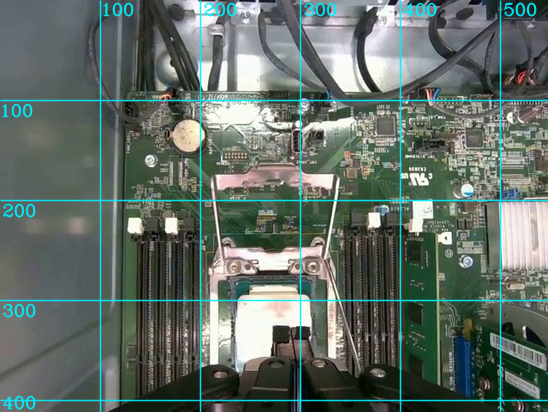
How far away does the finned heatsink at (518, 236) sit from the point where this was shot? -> Approximately 20.1 cm
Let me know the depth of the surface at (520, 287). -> Approximately 20.9 cm
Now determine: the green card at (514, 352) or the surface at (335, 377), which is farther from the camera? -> The green card at (514, 352)
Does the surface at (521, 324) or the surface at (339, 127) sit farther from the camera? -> The surface at (339, 127)
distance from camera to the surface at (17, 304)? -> Approximately 11.8 cm
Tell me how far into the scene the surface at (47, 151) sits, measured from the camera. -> Approximately 13.4 cm
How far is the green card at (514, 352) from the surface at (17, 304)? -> Approximately 21.6 cm
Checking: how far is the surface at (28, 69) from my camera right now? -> Approximately 12.2 cm
